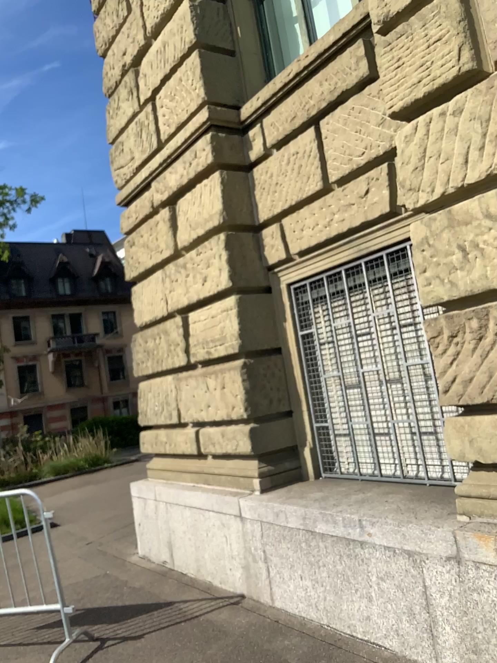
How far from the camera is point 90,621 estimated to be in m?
4.04

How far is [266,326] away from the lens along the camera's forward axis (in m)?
4.36

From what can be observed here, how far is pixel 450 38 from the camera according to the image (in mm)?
2631

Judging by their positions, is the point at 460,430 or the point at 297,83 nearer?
the point at 460,430

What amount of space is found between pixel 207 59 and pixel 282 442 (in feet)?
10.4

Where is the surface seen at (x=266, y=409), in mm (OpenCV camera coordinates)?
(148, 650, 4273)

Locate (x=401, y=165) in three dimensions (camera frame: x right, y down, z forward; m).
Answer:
(0.80, -0.83, 2.91)

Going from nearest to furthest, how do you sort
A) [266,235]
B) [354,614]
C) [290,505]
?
[354,614], [290,505], [266,235]

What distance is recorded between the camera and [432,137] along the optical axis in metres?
2.75

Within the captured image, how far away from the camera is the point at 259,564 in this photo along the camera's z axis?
3818mm

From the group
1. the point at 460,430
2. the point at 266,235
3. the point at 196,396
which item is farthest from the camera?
the point at 196,396

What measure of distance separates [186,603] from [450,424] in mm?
2516

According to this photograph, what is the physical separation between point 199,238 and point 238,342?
3.14ft

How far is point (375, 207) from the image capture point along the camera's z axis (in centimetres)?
344

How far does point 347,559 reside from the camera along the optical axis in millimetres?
3160

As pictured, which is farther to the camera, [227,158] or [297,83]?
[227,158]

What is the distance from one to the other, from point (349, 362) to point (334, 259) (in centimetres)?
78

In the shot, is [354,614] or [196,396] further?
[196,396]

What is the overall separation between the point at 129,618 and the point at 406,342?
2.78 metres

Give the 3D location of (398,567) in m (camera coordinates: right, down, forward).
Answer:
(0.77, 1.24, 2.85)

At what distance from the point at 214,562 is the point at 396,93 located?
11.2ft

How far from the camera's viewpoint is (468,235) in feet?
8.44

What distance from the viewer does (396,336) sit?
3.68 meters
